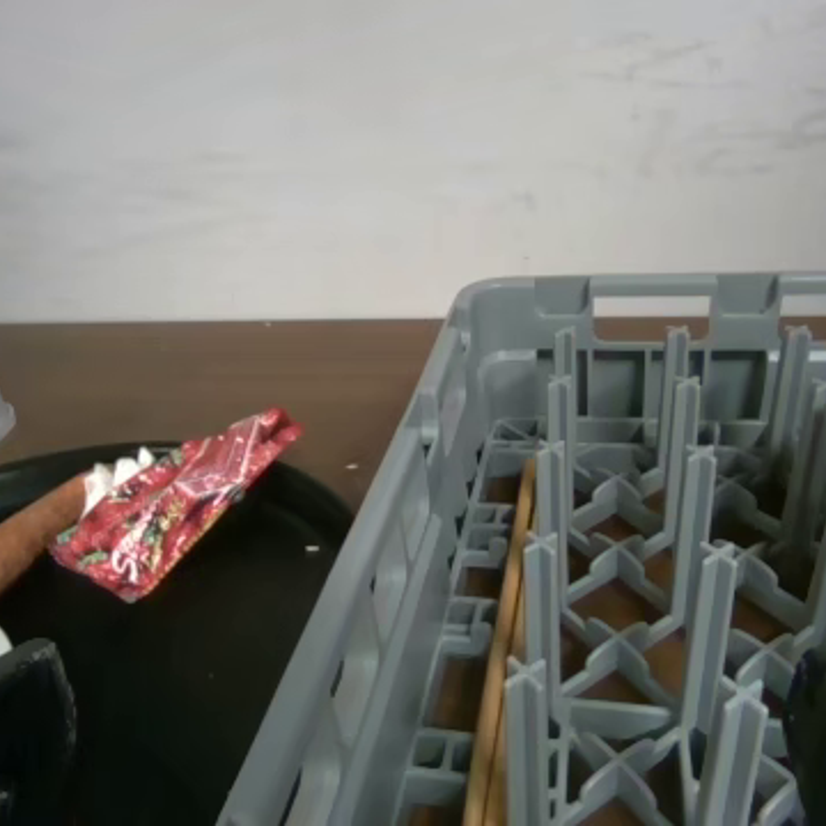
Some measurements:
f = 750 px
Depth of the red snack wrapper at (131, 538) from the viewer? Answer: Looks like 36.9 centimeters.
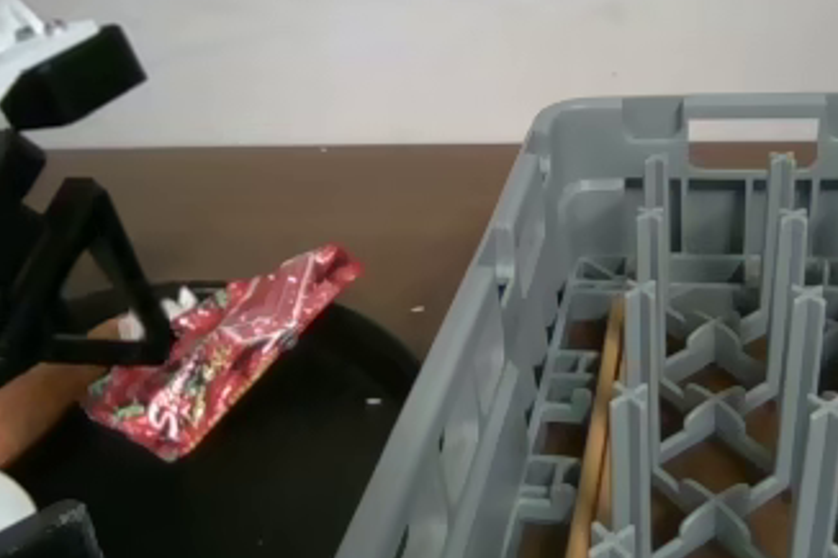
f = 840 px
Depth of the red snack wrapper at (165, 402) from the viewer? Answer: Looks like 36.8 centimeters.
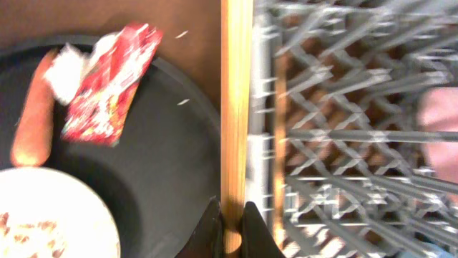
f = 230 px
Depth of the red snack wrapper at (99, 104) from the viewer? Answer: Looks like 24.2 centimeters.
